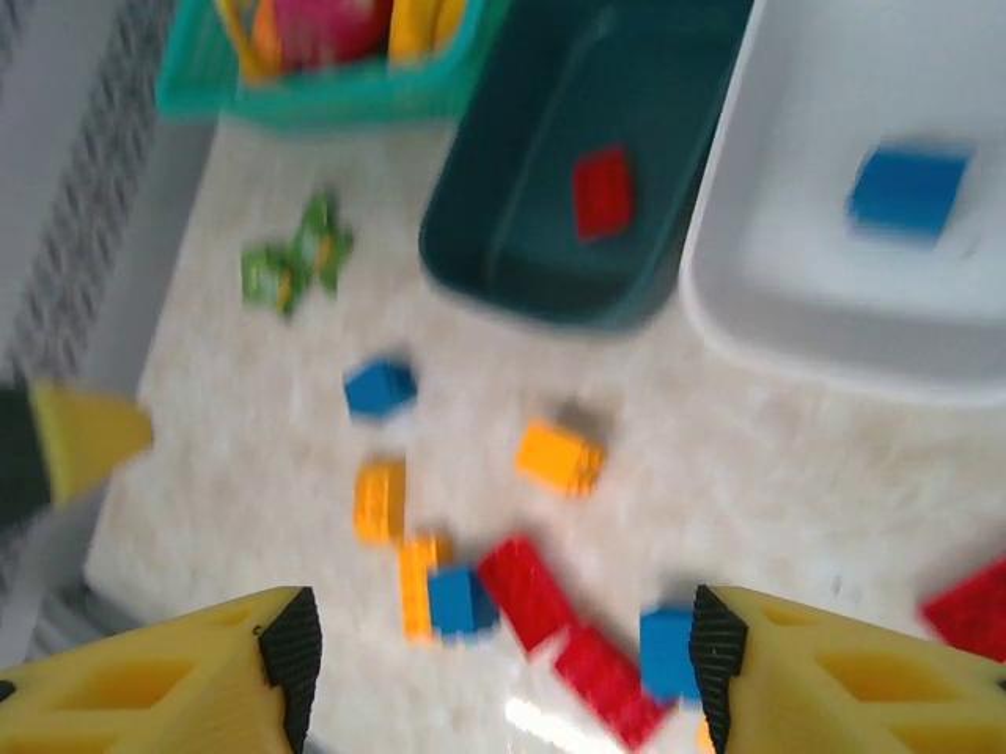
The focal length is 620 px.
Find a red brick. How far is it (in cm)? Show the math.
Pixel: (602, 193)
Edges: (575, 194), (634, 191)
Apparent size = √((634 - 575)² + (194 - 191)²) = 59 px
Real size ≈ 3.7 cm
Distance = focal length · real size / apparent size = 620 · 3.7 / 59 = 38.9 cm
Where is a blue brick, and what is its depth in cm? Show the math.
Pixel: (907, 190)
Edges: (897, 231), (915, 146)
Apparent size = √((915 - 897)² + (231 - 146)²) = 87 px
Real size ≈ 4.2 cm
Distance = focal length · real size / apparent size = 620 · 4.2 / 87 = 29.9 cm
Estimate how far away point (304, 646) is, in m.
0.087
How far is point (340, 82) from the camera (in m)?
0.408
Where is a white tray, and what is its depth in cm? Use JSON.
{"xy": [785, 269], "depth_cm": 33.9}
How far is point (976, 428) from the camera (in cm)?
28.5
